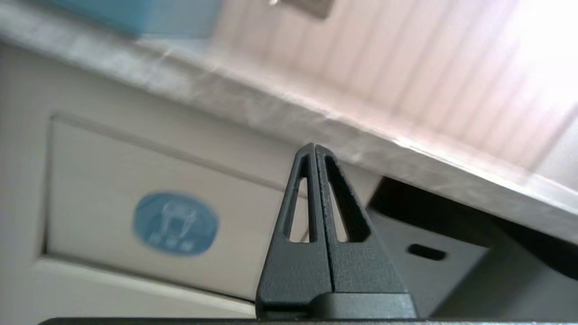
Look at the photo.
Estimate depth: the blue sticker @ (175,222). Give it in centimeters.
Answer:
35.2 cm
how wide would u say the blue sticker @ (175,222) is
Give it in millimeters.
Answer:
96 mm
